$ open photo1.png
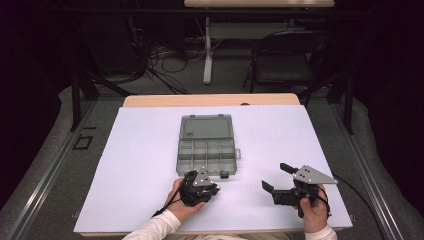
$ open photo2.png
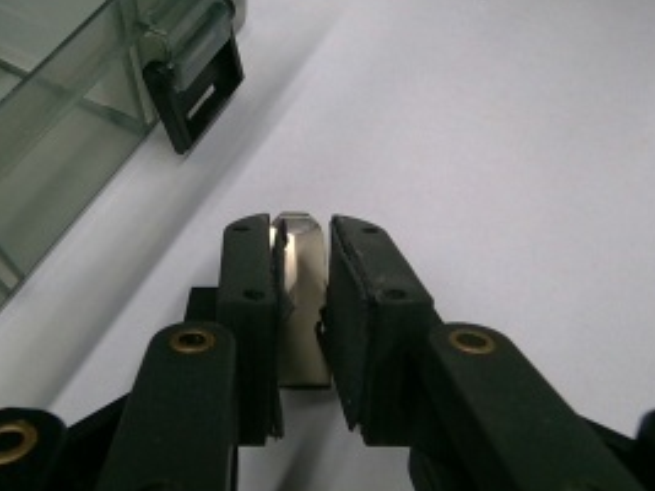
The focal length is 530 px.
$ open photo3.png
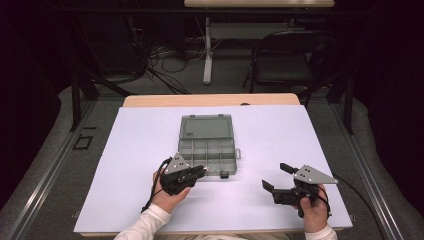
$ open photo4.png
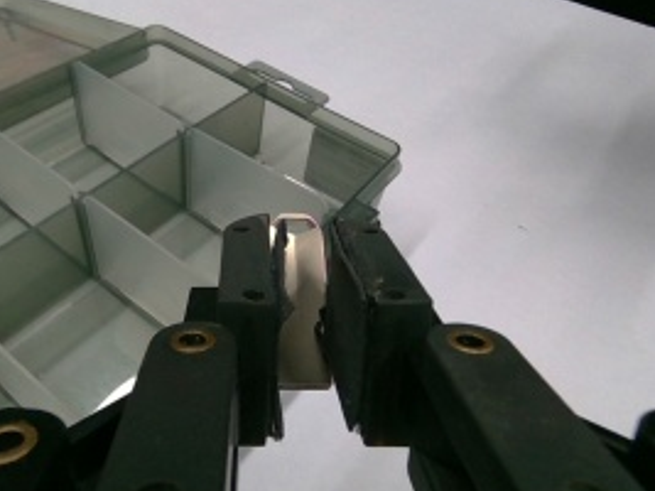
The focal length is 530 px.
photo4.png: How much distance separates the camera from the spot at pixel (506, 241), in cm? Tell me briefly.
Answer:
Maybe 24.3 centimeters.
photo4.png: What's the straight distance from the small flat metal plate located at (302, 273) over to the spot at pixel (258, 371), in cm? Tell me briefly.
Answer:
2.3 centimeters
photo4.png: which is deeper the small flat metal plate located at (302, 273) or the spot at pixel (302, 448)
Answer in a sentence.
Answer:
The spot at pixel (302, 448) is the farther one.
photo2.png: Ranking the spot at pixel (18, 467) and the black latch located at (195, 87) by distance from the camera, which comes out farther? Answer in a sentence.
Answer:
The black latch located at (195, 87) is the more distant one.
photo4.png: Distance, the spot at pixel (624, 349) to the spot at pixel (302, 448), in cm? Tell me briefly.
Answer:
~13.2 centimeters
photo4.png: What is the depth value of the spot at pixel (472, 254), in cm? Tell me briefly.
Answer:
Depth: 23.3 centimeters.
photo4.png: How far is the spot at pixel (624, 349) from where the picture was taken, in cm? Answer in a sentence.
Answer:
That's 21.4 centimeters.
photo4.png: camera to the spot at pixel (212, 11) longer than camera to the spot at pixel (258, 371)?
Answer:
yes
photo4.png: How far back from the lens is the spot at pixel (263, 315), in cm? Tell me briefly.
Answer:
Looks like 7.5 centimeters.
